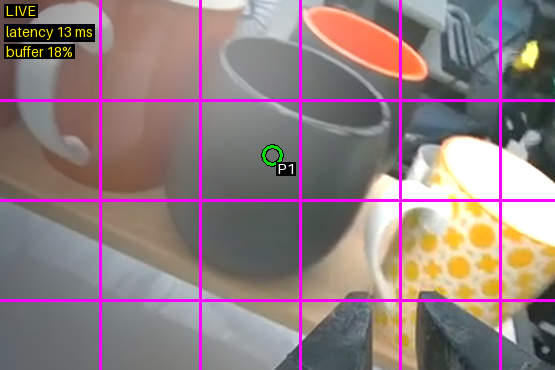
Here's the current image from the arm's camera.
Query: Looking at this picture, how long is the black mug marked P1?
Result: roughly 12.9 cm
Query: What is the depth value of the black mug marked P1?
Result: roughly 22.6 cm
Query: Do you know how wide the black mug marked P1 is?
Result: roughly 8.9 cm
